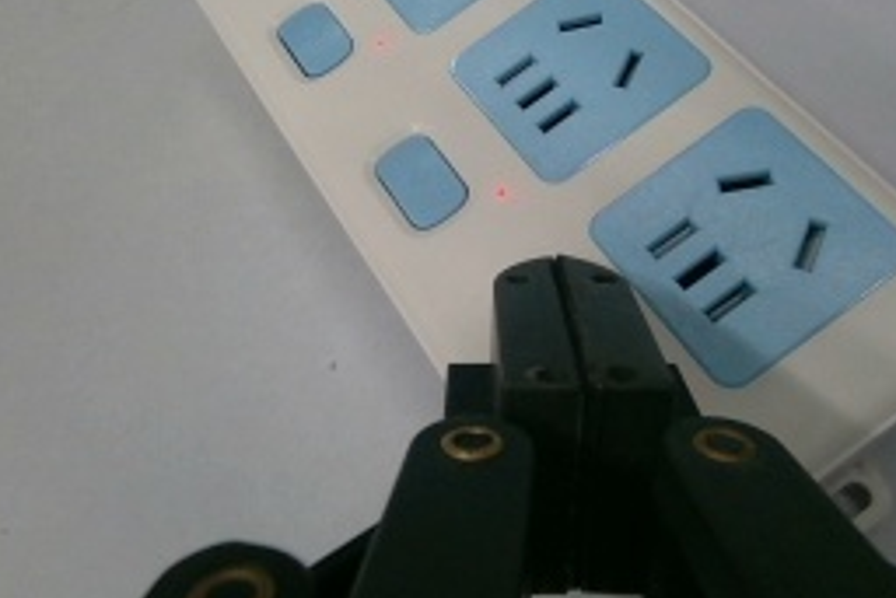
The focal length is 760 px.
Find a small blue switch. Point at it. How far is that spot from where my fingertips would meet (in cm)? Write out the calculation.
Where the fingertips would meet: at (534, 306), depth ≈ 11.2 cm
Small blue switch: at (421, 183), depth ≈ 13.0 cm
Forward = object depth - fingertip depth = 13.0 - 11.2 = 1.8 cm
Right of the fingertips ≈ -1.8 cm
Down from the fingertips ≈ -2.0 cm
Straight-line distance = √(forward² + right² + down²) = √(1.8² + (-1.8)² + (-2.0)²) = 3.2 cm
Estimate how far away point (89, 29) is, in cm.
21.1
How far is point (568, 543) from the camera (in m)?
0.077
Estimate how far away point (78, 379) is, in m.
0.169
